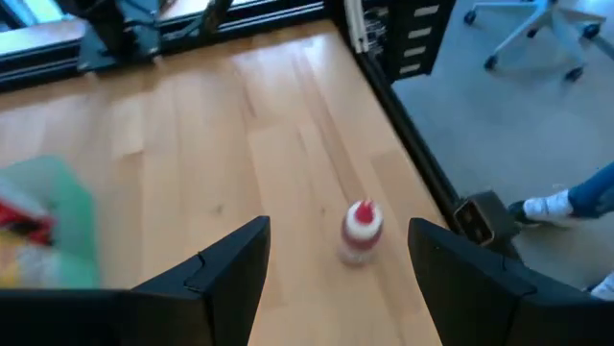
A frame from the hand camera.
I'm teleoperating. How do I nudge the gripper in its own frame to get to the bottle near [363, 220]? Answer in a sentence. The fingertips will meet the bottle near [363, 220] after a gripper-frame move of 3.1 cm to the right, 6.0 cm down and 12.1 cm forward.
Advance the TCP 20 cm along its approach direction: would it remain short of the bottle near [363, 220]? Nope
